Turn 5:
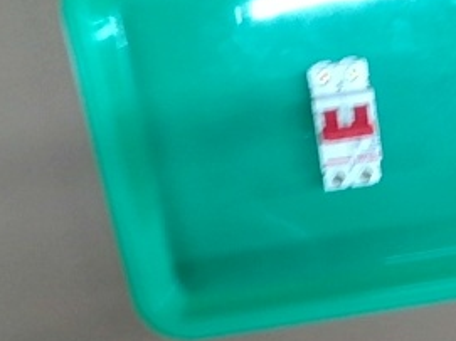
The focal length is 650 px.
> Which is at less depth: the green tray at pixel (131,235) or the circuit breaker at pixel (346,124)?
circuit breaker
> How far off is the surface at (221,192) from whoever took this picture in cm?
46.5
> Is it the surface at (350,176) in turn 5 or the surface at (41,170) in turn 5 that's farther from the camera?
surface at (41,170) in turn 5
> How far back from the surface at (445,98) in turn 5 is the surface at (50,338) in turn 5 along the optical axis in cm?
7.2
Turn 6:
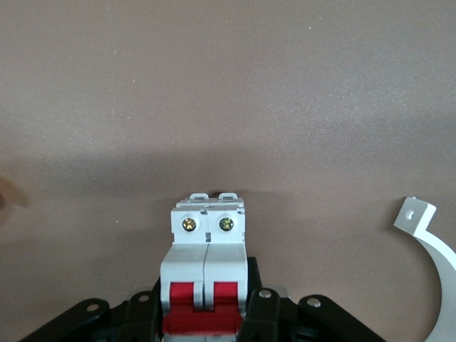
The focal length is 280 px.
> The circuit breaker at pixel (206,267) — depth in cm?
11.7
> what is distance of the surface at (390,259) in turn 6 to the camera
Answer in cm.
18.0
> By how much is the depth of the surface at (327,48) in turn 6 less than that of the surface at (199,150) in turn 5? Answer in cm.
29.3
